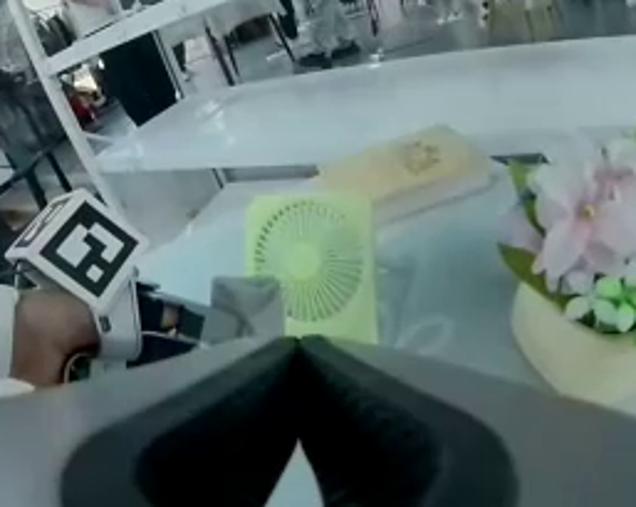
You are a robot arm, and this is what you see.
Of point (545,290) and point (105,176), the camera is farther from point (105,176).
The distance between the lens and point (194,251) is 22 inches.
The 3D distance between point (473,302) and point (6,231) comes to 56 inches.
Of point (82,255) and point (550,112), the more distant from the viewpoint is point (550,112).
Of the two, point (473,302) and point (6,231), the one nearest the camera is point (473,302).
